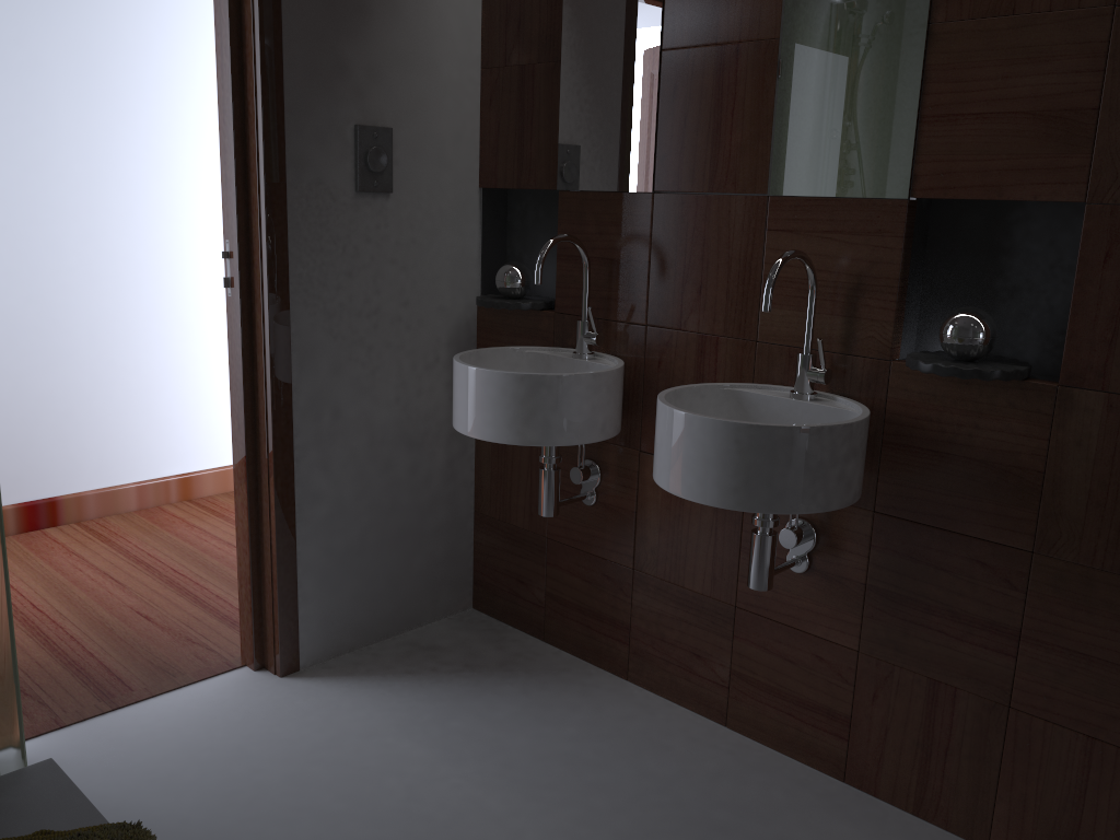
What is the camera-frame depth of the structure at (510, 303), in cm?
269.3
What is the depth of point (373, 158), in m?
2.445
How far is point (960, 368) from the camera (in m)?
1.837
